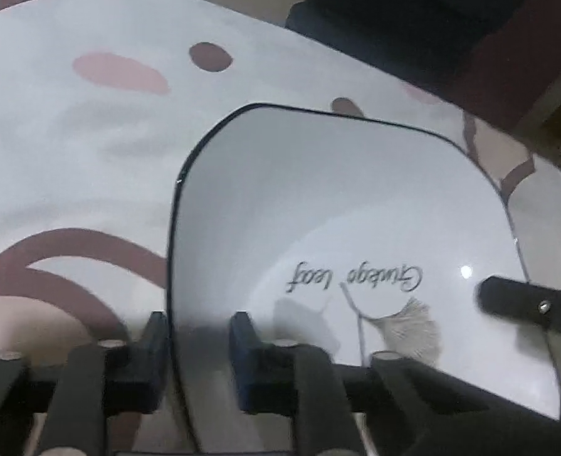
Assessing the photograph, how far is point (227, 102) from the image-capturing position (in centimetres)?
23.3

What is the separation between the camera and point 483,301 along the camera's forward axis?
0.206 m

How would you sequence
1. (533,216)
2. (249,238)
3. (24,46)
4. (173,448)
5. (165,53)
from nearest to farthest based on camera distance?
(173,448)
(249,238)
(24,46)
(165,53)
(533,216)

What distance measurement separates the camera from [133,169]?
192 mm

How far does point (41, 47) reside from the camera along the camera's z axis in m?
0.199

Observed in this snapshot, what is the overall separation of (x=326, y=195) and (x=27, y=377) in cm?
13.9

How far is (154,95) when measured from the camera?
0.215 meters

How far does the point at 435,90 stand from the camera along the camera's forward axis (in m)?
0.996

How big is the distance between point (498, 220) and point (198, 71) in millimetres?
170

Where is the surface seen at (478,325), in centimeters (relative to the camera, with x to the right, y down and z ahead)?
(9.6, 4.6, 20.7)

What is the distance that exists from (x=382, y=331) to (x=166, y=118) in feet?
0.454

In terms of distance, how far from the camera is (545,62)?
1.702m

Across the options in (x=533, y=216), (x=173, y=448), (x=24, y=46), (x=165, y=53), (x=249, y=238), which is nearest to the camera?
(x=173, y=448)

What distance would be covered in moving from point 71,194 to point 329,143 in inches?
4.16

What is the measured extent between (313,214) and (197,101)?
0.085m

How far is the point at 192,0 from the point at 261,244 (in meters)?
0.174

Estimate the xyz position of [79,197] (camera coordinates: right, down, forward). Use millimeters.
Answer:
(-80, -12, 175)

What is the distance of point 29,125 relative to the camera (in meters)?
0.178

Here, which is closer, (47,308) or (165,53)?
(47,308)

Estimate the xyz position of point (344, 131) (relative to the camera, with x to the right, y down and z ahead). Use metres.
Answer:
(0.027, -0.039, 0.187)

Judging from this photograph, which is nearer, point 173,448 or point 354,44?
point 173,448

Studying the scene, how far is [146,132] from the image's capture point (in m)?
0.203

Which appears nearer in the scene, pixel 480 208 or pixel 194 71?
pixel 480 208
